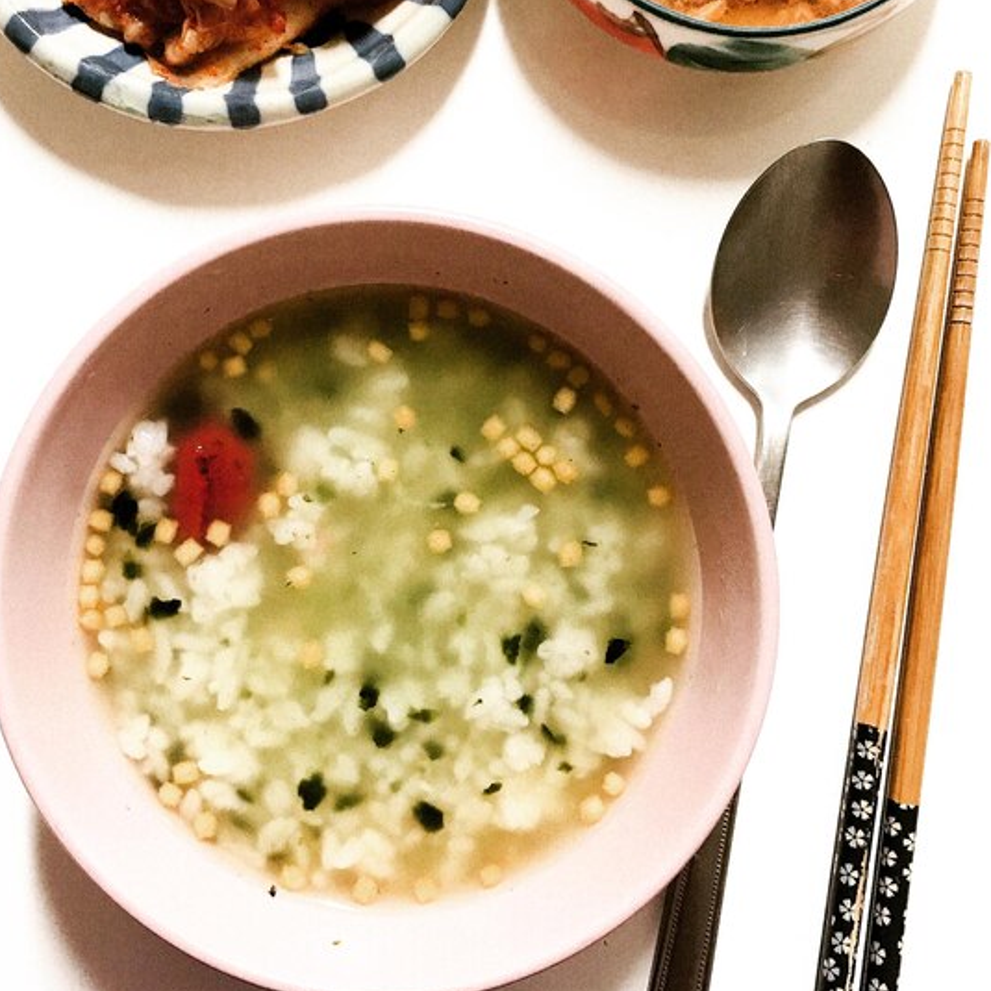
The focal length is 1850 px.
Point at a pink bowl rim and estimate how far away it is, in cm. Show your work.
Position in the image: (654, 334)
Edge pixels: (10, 456), (765, 695)
Size in pixels = √((765 − 10)² + (695 − 456)²) = 792 px
Actual size ≈ 15.2 cm
Distance from the camera = focal length × actual size / size in pixels = 1850 × 15.2 / 792 = 35.5 cm
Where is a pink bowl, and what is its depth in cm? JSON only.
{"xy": [234, 891], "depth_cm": 37.4}
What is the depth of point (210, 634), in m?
0.385
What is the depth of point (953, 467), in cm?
39.1
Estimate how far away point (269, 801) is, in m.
0.382
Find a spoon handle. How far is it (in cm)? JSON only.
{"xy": [714, 854], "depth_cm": 37.8}
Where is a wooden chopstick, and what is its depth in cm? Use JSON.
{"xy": [891, 591], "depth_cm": 38.7}
